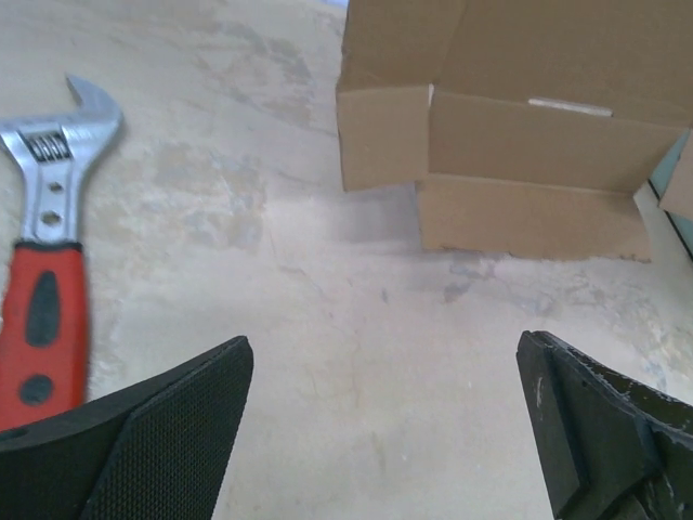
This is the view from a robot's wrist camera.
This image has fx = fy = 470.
- Does the cardboard located at (520, 103) appear on the left or right relative to the tool tip? Reply in plain English.
- In this image, the cardboard located at (520, 103) sits on the gripper's right.
- left or right for the red-handled wrench located at (54, 143)
Reply in plain English.
- To bring the tool in line with the red-handled wrench located at (54, 143), nudge it left.
